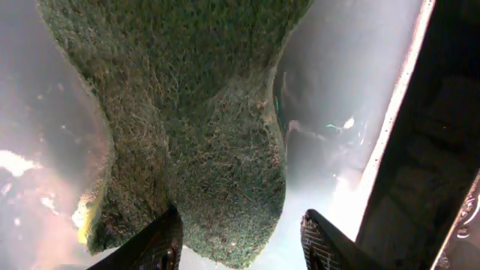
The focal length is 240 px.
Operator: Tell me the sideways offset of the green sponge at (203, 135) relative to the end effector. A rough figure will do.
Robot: Left 1 centimeter.
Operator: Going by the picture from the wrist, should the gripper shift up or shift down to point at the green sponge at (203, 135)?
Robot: Up.
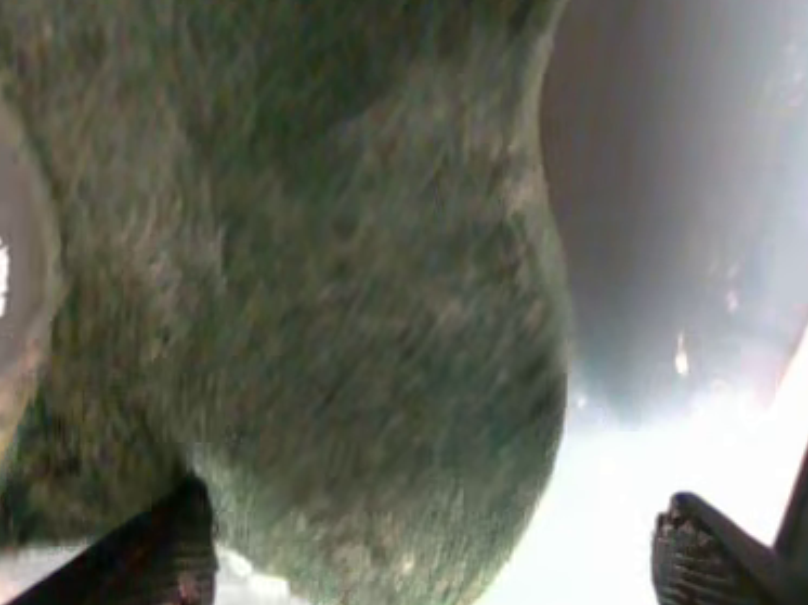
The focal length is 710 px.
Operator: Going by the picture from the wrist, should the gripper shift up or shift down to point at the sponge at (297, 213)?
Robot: Up.
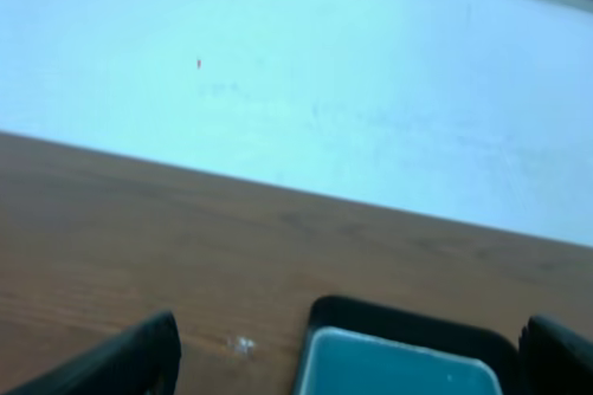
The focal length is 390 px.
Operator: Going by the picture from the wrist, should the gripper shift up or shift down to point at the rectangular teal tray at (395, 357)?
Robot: Down.
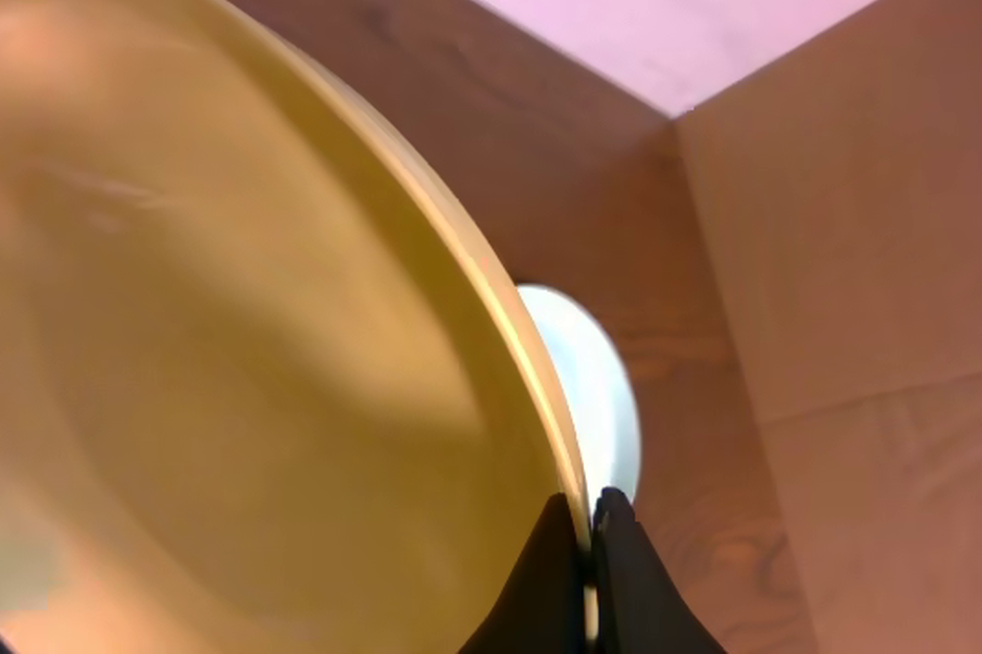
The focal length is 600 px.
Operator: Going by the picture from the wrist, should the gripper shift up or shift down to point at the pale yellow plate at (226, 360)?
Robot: Up.
